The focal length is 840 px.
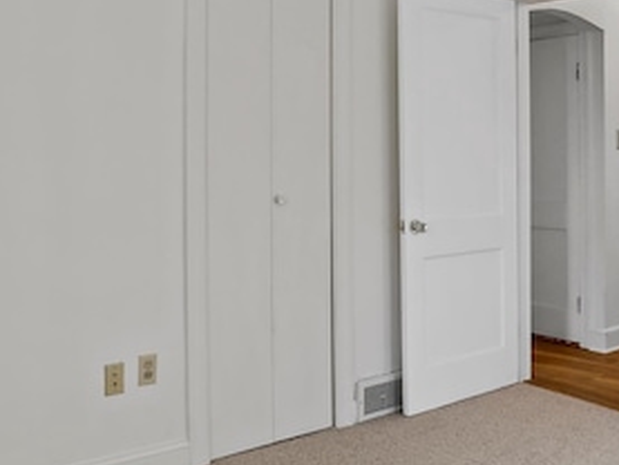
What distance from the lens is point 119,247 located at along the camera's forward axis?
3212 mm

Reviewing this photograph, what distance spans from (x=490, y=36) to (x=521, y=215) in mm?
948

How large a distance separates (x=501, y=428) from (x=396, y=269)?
865 mm

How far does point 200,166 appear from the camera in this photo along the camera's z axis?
3.36 meters

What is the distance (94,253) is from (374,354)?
4.63ft

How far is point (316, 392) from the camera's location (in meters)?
3.79

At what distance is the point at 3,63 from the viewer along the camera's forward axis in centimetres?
294

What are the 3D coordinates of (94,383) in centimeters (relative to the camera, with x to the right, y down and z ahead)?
(-75, 53, 320)

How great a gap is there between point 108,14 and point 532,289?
3493 mm

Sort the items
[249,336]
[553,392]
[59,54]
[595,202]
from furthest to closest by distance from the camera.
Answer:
[595,202] > [553,392] > [249,336] > [59,54]

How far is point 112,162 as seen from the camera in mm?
3171

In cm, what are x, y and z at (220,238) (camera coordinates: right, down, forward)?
(-35, 2, 347)

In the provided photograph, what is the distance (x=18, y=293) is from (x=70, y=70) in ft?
2.58

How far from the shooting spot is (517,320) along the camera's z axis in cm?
437

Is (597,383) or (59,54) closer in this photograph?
(59,54)

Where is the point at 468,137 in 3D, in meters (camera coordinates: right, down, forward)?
(0.78, -0.47, 4.06)

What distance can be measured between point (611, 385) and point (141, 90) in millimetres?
2795

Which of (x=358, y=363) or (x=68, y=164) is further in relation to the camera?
(x=358, y=363)

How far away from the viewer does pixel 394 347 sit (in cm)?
401

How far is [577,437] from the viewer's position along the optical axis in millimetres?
3540

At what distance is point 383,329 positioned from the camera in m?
3.97

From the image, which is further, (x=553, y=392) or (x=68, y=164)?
(x=553, y=392)

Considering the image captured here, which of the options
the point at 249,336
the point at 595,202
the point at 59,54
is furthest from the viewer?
the point at 595,202
